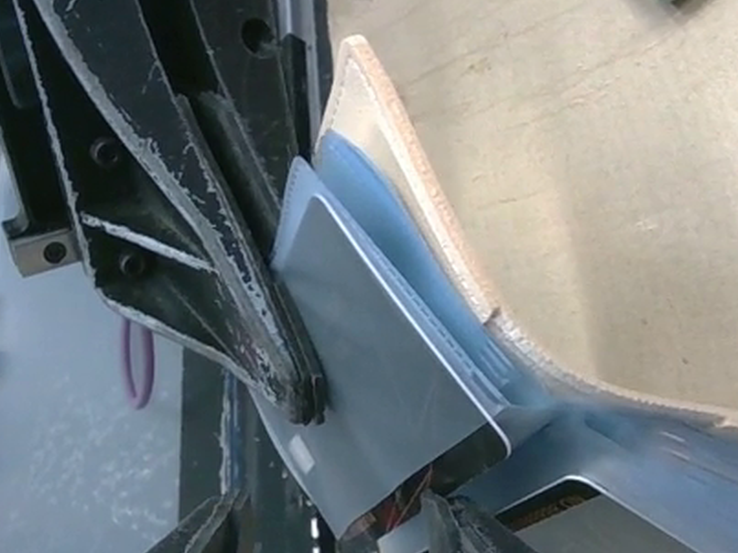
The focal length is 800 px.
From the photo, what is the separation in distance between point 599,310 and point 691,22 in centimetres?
10.3

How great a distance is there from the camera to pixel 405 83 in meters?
0.397

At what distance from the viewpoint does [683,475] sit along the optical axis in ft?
0.410

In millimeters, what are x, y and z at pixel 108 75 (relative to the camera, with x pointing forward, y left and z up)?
(163, 53, 41)

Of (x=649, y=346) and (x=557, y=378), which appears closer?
(x=557, y=378)

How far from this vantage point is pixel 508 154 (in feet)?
1.073

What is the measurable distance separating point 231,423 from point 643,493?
311mm

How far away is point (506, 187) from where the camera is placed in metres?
0.323

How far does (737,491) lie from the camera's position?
0.407ft

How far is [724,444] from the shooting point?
0.407ft

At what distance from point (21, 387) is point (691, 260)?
0.596 metres

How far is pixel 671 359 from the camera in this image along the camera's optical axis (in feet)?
0.808

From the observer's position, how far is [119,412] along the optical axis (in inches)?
20.33

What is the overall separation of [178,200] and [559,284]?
166 mm

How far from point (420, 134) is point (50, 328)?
425 mm

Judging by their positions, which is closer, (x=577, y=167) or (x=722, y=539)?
(x=722, y=539)

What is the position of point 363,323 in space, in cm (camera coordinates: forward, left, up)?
(13.9, 0.1, -0.8)

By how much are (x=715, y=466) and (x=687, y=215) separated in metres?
0.149

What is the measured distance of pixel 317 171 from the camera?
13.8 cm

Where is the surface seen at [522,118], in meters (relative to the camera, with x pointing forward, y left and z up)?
(0.327, -0.062, 0.063)

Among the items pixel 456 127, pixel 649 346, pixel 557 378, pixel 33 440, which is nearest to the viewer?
pixel 557 378

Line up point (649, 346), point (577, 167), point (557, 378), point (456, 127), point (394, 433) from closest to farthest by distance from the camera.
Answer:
point (557, 378)
point (394, 433)
point (649, 346)
point (577, 167)
point (456, 127)

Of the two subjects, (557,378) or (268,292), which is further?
(268,292)
